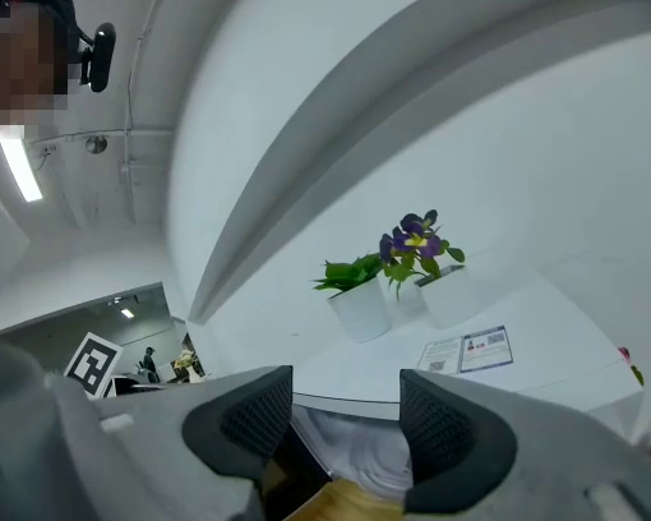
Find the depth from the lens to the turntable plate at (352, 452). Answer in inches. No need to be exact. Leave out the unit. 11
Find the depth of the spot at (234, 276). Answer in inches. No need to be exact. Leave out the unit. 43
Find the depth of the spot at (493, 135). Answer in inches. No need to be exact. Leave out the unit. 10
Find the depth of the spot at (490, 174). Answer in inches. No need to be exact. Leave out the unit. 11
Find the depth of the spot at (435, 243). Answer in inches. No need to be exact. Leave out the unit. 8
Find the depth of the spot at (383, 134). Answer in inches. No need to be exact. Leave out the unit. 16
